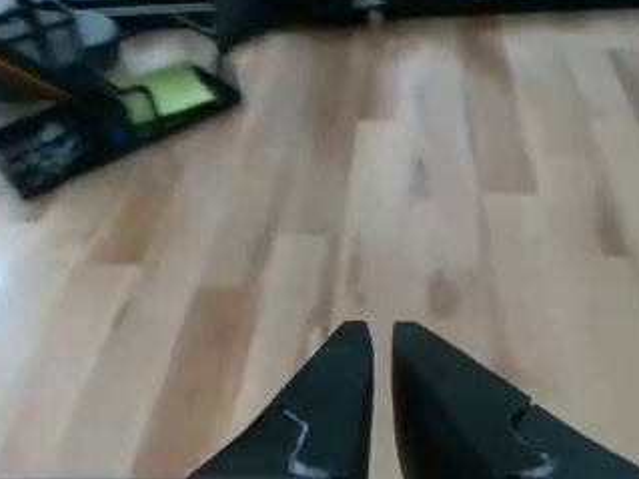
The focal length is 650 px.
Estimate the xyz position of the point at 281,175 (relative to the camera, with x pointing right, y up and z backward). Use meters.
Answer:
(-0.029, 0.049, -0.498)

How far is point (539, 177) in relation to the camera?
463 mm

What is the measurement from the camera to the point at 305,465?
0.061 m

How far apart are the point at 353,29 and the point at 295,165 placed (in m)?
0.255

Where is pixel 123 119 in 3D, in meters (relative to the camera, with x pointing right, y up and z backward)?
(-0.160, 0.098, -0.534)

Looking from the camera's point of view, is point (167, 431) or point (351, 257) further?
point (351, 257)

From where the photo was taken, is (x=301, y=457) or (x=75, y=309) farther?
(x=75, y=309)

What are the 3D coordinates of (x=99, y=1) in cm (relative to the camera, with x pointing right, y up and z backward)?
(-26.0, 28.2, -77.1)

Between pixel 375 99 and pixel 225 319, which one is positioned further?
pixel 375 99

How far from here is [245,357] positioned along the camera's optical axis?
1.203 ft

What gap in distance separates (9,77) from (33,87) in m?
0.020

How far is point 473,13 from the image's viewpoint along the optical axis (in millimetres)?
684

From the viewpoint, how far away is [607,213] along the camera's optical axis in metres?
0.427

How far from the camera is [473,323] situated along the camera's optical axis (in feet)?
1.204

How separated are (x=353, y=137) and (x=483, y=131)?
10.4 cm

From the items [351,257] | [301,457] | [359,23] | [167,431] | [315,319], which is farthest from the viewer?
[359,23]

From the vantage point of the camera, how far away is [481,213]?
1.444 ft

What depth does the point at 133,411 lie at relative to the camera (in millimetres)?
346

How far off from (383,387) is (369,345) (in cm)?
1.0

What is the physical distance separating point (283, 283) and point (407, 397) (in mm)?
321

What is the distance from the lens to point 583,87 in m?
0.552

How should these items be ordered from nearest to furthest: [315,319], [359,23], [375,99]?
[315,319] < [375,99] < [359,23]

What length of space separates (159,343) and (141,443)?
67mm
